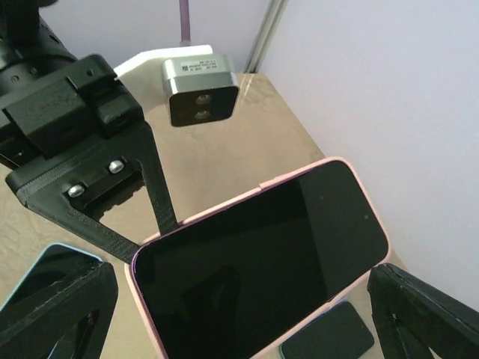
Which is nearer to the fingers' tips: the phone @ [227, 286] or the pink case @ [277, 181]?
Comparing the phone @ [227, 286] with the pink case, the fingertips are nearer to the phone.
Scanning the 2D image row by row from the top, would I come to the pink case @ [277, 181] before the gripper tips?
Yes.
